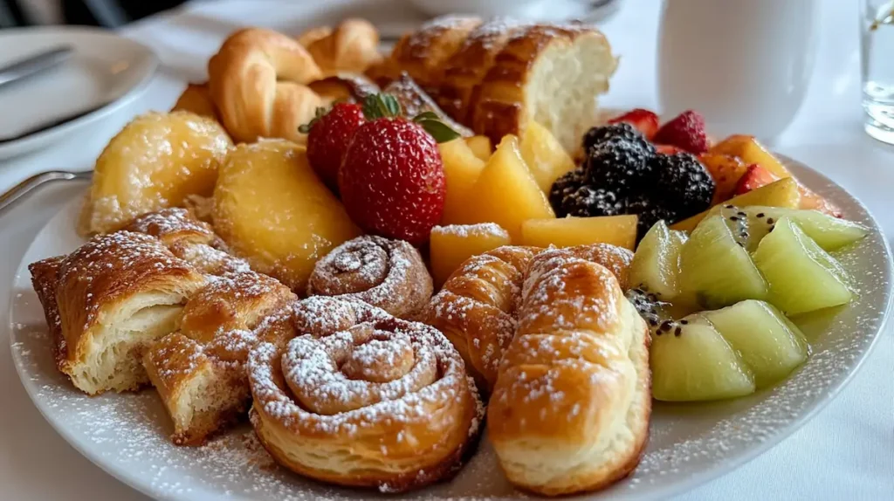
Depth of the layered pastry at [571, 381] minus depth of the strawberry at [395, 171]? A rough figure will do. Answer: -10 cm
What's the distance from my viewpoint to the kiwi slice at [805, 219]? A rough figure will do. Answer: 38 cm
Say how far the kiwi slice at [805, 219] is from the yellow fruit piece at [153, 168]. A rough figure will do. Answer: 23 cm
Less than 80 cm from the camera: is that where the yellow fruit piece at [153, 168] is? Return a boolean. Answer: true
